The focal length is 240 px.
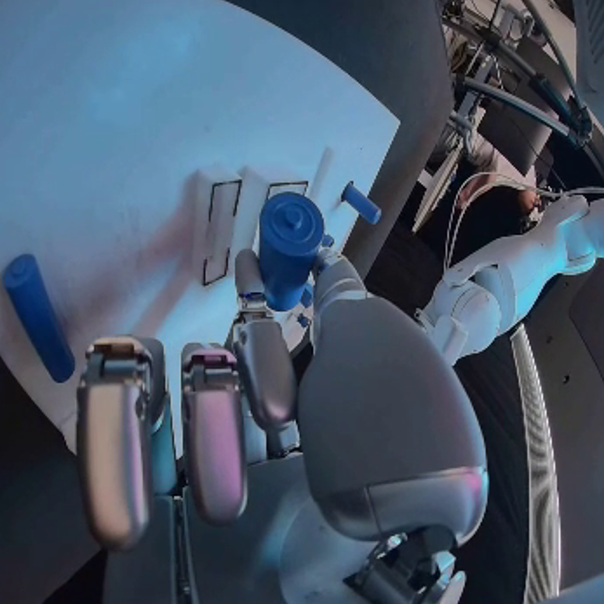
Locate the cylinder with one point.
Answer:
(291, 244)

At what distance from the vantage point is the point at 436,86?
29.8 cm

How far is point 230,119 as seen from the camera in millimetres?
103

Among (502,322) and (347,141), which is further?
(502,322)

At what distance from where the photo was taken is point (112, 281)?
9.4 centimetres

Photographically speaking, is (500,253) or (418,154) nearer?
(500,253)

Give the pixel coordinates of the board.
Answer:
(100, 94)

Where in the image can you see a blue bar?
(35,319)

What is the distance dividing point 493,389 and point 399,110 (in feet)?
6.88

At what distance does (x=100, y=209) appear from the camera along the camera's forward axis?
0.07m

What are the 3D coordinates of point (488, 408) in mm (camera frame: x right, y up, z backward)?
(1436, -633, -1391)

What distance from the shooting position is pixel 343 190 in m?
0.24

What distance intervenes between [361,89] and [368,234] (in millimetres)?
312

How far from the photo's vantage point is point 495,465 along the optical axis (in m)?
1.16

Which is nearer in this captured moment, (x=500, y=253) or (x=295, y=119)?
(x=295, y=119)

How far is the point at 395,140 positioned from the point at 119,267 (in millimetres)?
349

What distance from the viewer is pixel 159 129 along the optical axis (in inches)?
3.08

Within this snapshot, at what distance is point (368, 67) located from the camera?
0.16 m

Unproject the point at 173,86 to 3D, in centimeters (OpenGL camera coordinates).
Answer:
(-5.2, 7.1, -7.2)
